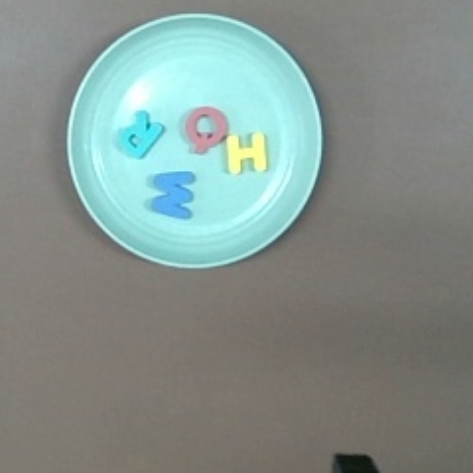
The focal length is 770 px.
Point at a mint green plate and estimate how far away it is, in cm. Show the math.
Pixel: (198, 54)
Opposite edges: (66, 141), (322, 141)
Apparent size = 322 - 66 = 256 px
Actual size ≈ 20.2 cm
Distance = focal length · actual size / apparent size = 770 · 20.2 / 256 = 60.8 cm
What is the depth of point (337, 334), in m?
0.644
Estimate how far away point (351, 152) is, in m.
0.624
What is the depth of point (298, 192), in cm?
60.5
